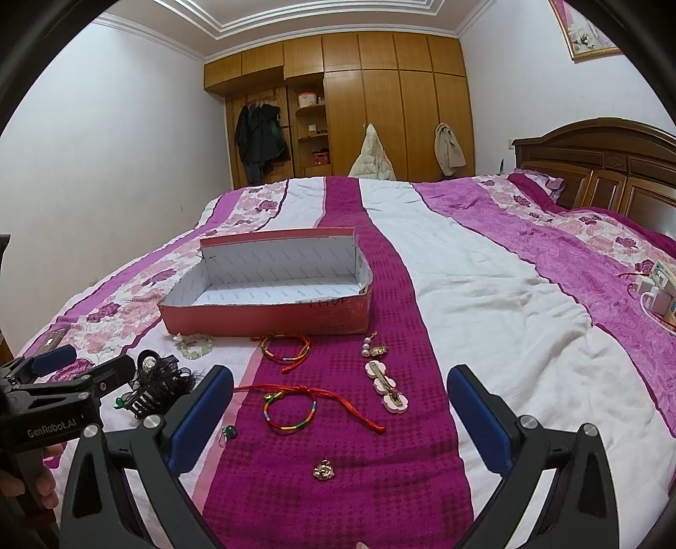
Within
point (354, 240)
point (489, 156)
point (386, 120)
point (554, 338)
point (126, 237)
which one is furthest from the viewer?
point (386, 120)

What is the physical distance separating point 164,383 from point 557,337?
404 millimetres

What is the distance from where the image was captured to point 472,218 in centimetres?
82.9

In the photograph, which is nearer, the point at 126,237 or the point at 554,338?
the point at 554,338

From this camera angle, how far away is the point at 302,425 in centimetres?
18.1

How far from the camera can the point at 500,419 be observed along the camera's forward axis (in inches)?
2.57

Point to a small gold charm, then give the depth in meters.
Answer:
(323, 470), 0.147 meters

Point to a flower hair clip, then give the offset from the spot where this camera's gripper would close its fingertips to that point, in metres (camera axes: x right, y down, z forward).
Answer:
[387, 389], offset (0.040, 0.044, 0.075)

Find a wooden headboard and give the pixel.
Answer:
[600,169]

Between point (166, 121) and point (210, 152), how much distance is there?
2.758 feet

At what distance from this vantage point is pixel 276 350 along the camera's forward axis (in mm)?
270

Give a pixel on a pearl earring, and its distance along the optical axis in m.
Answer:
(373, 351), 0.257 m

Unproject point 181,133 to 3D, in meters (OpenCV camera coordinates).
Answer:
(-1.568, -1.593, 1.867)

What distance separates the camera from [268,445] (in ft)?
0.546

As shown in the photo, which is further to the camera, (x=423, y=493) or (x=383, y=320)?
(x=383, y=320)

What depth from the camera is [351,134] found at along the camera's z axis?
2.288 meters

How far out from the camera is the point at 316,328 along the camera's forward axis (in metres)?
0.289

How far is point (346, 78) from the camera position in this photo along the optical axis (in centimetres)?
199.6

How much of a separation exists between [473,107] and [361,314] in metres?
3.003

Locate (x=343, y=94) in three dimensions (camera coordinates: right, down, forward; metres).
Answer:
(0.056, -2.033, 2.085)

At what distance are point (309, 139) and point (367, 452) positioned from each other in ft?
10.709
